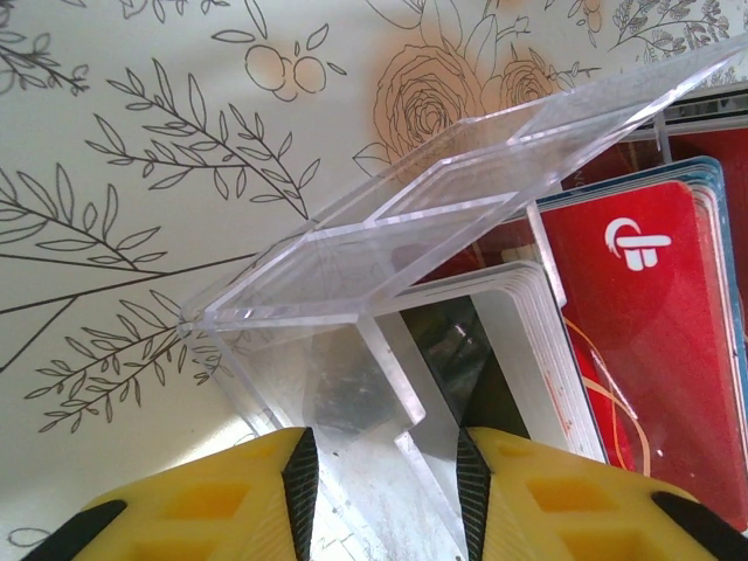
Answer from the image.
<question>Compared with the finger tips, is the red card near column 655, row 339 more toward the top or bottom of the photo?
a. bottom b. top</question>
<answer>b.</answer>
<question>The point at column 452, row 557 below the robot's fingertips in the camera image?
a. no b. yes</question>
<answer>b.</answer>
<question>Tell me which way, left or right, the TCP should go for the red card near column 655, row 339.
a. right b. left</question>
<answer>a.</answer>
